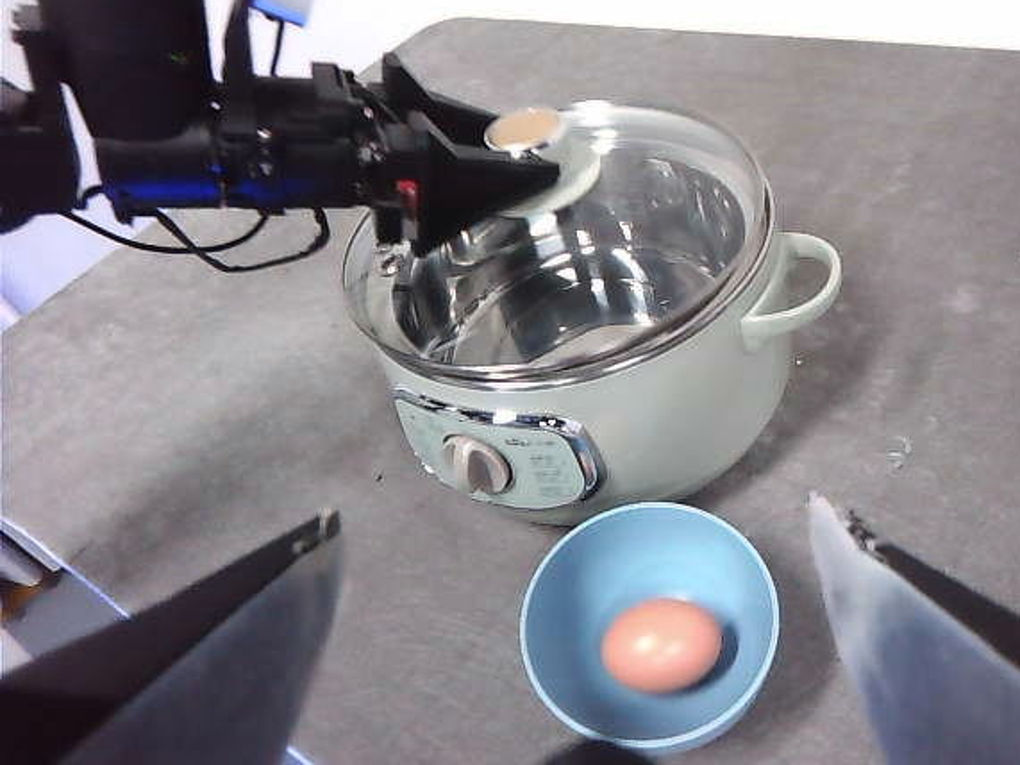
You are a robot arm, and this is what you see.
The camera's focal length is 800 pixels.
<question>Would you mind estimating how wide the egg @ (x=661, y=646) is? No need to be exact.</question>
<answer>6 centimeters</answer>
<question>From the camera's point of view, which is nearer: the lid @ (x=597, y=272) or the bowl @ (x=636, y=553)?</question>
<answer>The bowl</answer>
